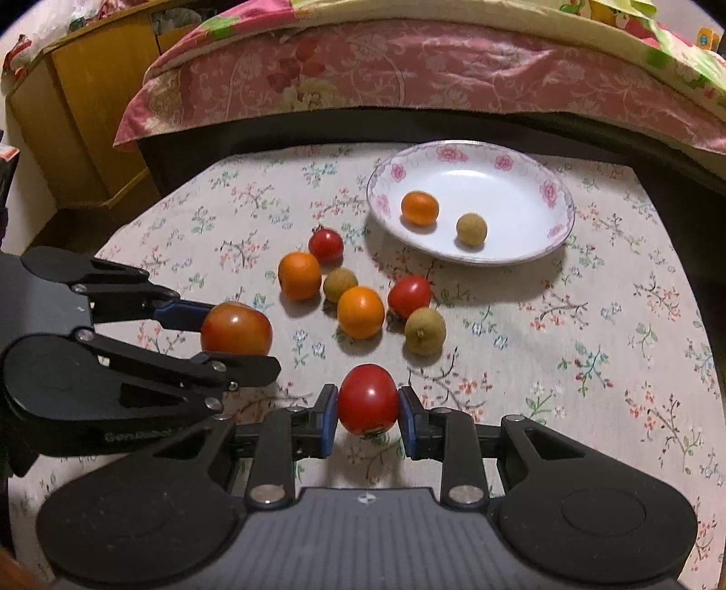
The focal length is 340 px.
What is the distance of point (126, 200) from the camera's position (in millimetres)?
749

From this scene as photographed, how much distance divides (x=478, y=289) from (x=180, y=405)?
202 mm

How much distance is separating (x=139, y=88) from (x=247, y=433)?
104.8 centimetres

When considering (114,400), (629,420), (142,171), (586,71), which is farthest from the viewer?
(142,171)

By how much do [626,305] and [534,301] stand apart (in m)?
0.083

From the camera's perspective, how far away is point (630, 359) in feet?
0.604

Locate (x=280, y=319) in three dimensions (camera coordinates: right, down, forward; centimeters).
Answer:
(-6.4, 0.3, 24.2)

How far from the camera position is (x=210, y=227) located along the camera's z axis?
0.321 metres

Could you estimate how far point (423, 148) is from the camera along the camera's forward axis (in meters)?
0.308

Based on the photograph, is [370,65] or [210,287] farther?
[370,65]

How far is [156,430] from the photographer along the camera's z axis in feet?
0.286

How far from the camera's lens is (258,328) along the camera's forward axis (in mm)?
169

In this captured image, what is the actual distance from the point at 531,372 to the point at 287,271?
175 mm

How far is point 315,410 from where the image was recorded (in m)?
0.109

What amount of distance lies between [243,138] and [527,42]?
0.387m

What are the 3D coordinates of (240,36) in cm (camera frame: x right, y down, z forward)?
(-16.5, -36.0, 30.6)

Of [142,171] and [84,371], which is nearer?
[84,371]

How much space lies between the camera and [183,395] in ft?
0.332

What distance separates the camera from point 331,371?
0.214 metres

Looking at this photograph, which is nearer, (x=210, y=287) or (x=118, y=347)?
(x=118, y=347)

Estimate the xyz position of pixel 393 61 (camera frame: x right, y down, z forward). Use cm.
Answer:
(2.7, -28.1, 29.9)

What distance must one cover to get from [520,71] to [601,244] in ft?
0.650

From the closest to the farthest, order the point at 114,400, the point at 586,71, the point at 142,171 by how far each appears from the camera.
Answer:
the point at 114,400
the point at 586,71
the point at 142,171
